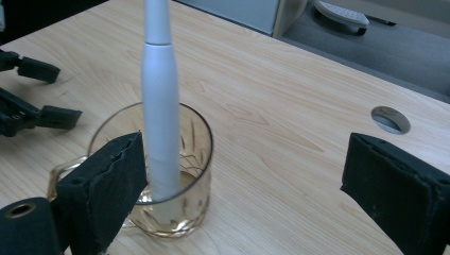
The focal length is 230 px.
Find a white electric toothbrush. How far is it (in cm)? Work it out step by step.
Pixel: (159, 73)
Endpoints: (143, 100), (178, 98)
Size in pixels = √((178 - 143)² + (100 - 98)²) = 35 px
Real size ≈ 2.2 cm
Distance = focal length · real size / size in pixels = 230 · 2.2 / 35 = 14.5 cm
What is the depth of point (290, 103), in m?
0.316
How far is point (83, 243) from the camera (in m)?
0.061
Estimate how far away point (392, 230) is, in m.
0.071
